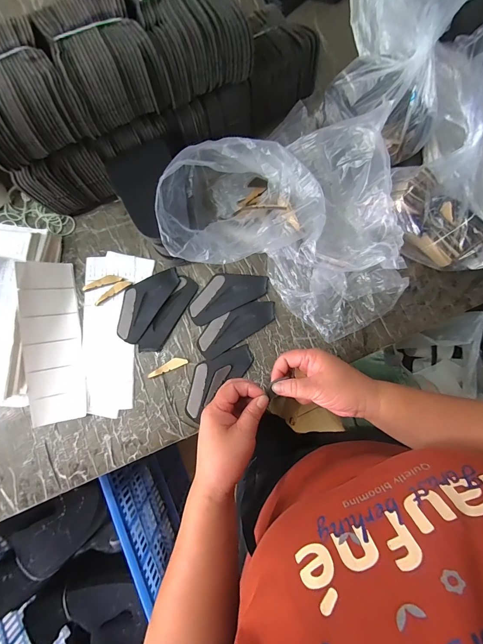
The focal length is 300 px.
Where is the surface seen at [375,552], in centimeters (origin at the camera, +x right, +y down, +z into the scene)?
(9.2, 15.9, 20.6)

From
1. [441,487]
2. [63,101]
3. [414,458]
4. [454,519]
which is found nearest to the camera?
[454,519]

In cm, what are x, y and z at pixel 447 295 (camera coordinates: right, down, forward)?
(34.8, -4.6, 50.3)

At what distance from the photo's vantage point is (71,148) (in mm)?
412

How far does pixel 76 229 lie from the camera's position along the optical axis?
20.22 inches

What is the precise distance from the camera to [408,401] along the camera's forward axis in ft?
1.07

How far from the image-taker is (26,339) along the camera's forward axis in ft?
1.49

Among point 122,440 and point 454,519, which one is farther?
point 122,440

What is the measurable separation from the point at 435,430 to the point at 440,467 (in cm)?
8.7

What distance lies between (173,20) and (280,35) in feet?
0.57

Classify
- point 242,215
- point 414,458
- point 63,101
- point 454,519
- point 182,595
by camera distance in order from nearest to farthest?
1. point 454,519
2. point 414,458
3. point 182,595
4. point 63,101
5. point 242,215

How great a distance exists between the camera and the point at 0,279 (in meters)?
0.44

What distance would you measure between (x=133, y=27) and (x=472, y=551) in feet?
1.94

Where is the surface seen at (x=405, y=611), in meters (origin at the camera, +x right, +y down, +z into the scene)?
(0.096, 0.168, 0.174)

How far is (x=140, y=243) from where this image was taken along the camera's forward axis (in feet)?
1.67

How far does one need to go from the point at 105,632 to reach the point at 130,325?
80.3 cm

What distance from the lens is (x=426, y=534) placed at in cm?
20.0

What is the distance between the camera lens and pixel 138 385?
482 mm

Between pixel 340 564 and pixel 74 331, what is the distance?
0.47 meters

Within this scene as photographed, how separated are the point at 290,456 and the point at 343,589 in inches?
15.10

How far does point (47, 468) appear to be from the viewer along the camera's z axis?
462mm

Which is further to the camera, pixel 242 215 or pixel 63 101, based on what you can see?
pixel 242 215

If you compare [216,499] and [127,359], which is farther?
[127,359]
